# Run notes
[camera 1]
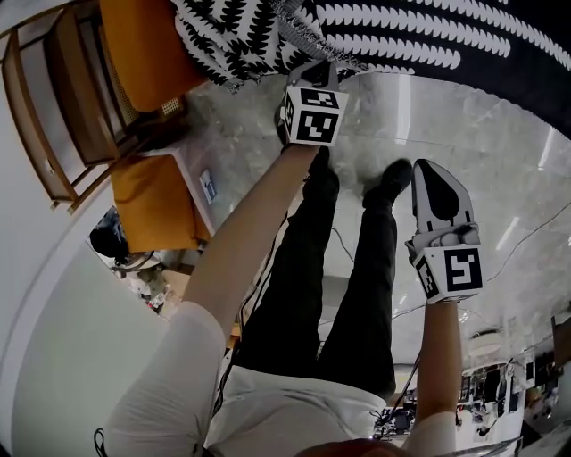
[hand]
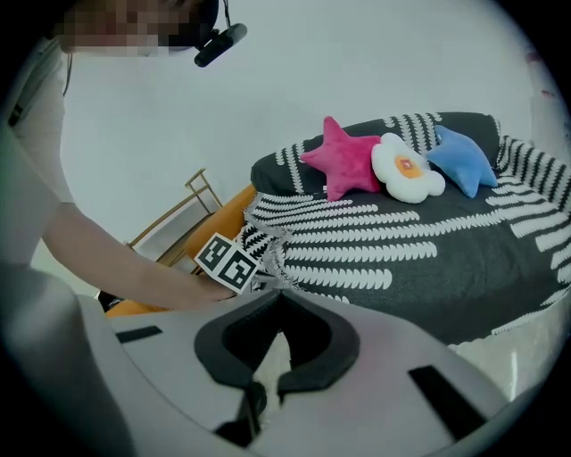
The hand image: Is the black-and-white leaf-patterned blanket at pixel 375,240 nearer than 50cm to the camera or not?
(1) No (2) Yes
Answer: 2
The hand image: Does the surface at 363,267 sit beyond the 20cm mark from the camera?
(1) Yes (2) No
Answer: 1
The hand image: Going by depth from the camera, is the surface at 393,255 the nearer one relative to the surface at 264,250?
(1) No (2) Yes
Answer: 2
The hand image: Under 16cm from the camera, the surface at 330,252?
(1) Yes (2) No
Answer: 2
